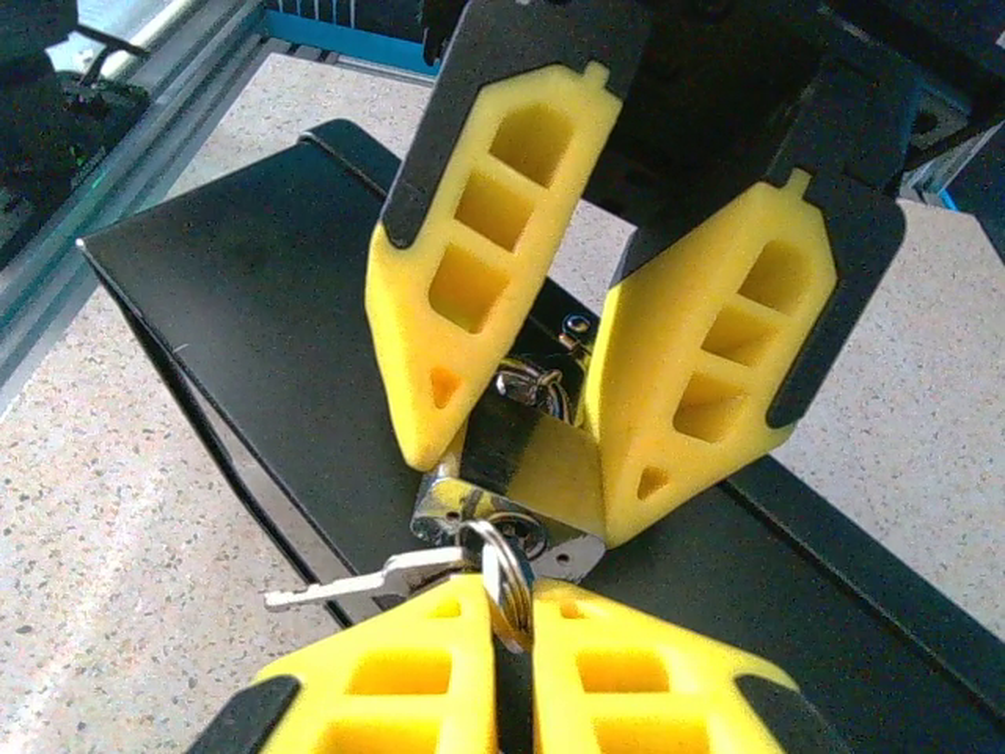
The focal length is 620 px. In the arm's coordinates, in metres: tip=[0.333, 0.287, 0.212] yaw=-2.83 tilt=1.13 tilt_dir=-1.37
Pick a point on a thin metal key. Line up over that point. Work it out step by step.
Thin metal key: pixel (405, 572)
Spot straight below the gripper: (514, 611)
Error right in the picture ≈ -0.017 m
Error up in the picture ≈ 0.007 m
Picture right, in the arm's axes = (cos(yaw), sin(yaw)) = (cos(-2.83), sin(-2.83)) = (-0.952, -0.307)
Picture up, in the arm's axes = (-sin(yaw), cos(yaw)) = (0.307, -0.952)
Move = error right × picture right + error up × picture up = -0.017 × (-0.952, -0.307) + 0.007 × (0.307, -0.952) = (0.018, -0.001) m
Target = tip + move = (0.333, 0.287) + (0.018, -0.001) = (0.351, 0.286) m
Distance to move = √(0.018² + (-0.001)²) = 0.018 m
Lined up before moving (within 0.02 m)? 0.018 < 0.02, so yes
